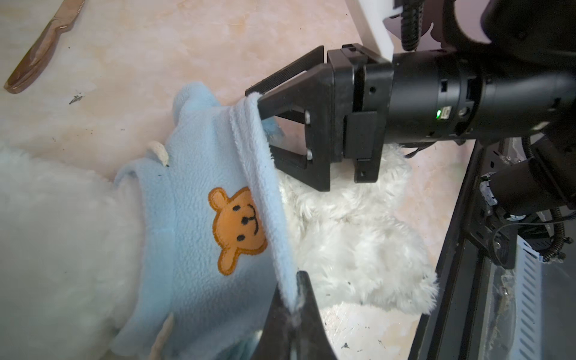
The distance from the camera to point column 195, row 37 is 30 cm.
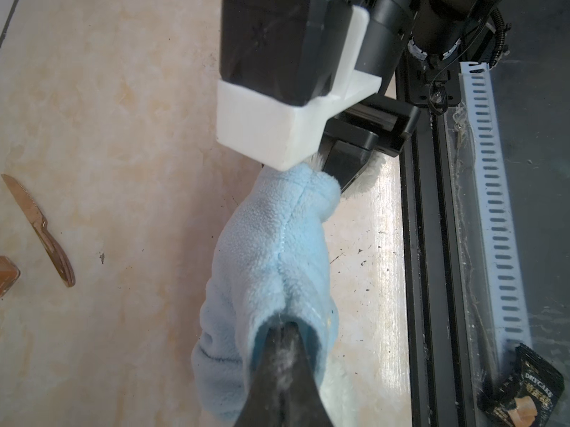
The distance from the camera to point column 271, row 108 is 7 cm.
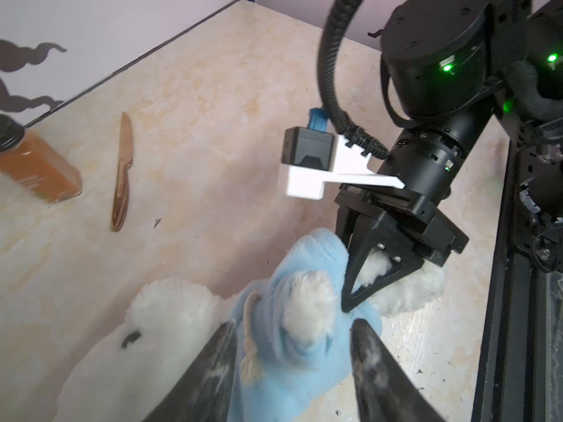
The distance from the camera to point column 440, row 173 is 18 cm.
